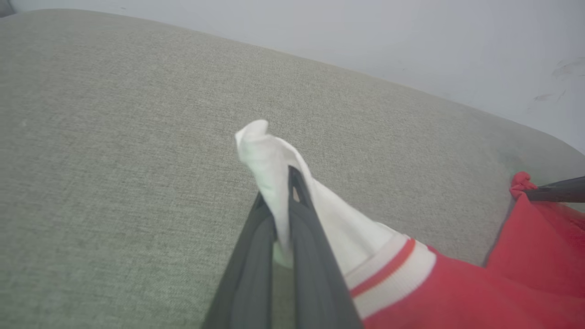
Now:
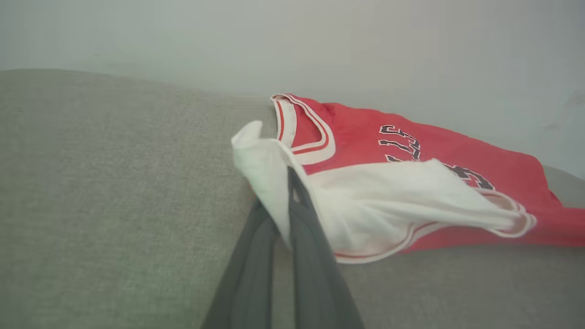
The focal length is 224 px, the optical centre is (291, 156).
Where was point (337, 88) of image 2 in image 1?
[325, 46]
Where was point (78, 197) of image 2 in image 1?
[109, 67]
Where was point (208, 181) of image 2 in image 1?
[202, 71]
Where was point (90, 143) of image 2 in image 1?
[116, 44]
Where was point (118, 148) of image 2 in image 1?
[137, 48]
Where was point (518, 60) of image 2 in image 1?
[493, 20]
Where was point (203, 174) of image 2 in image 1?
[199, 68]
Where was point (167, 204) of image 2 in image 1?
[171, 77]
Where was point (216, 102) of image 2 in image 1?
[214, 36]
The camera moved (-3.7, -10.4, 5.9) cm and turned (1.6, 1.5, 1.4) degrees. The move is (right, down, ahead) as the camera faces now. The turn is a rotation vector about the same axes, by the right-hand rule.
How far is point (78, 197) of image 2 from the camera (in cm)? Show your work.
In image 1: (109, 67)
Lens distortion: too large to triangulate
Depth by eye ≈ 14.8 cm
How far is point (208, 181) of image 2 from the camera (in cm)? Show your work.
In image 1: (202, 71)
Lens distortion: small
Corrected for the turn = (202, 71) rotated by (-1.6, -1.5, -1.4) degrees = (194, 79)
Shift in y = 79 − 181 = -102 px
Pixels from centre = 79 − 156 = -77 px
Depth = (focal length × move down − pixels from centre × move ahead) ÷ shift = (224 × (-10.4) − (-77) × 5.9) ÷ (-102) = (-2329.6 − (-454.3)) ÷ (-102) = -1875.3 ÷ (-102) = 18.4 cm
